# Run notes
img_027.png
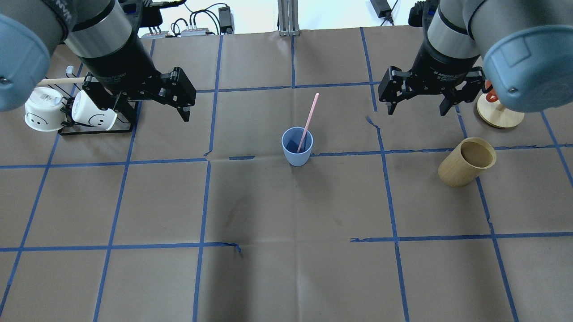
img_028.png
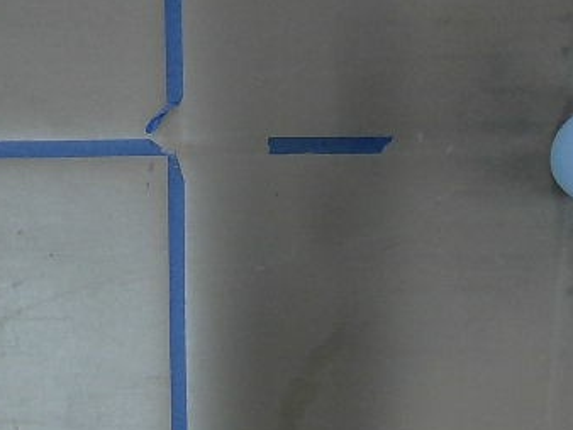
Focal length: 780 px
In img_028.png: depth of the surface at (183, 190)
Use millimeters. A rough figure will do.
476
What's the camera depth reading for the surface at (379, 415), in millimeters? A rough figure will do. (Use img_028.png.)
501
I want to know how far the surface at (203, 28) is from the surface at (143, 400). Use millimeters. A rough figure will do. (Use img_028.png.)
232
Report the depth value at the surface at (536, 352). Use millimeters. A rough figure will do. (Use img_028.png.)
507
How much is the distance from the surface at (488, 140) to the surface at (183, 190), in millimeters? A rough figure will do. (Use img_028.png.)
186
